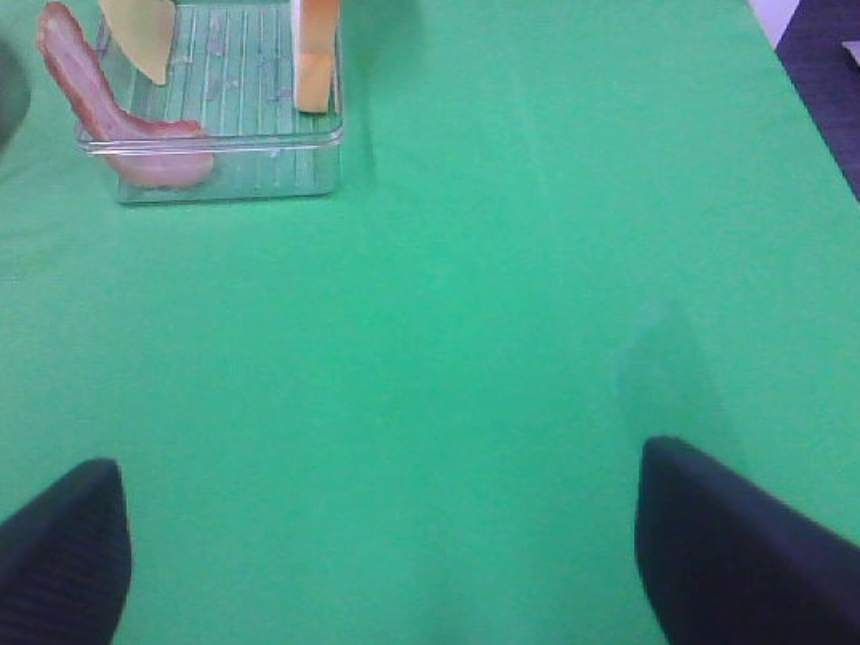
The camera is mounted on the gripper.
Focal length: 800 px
(1) Which side of the frame, left or right, holds the bacon strip?
Solution: left
(2) For the bacon strip to stay on its side of the gripper but get farther away, must it move left or right in the camera's view?
Solution: left
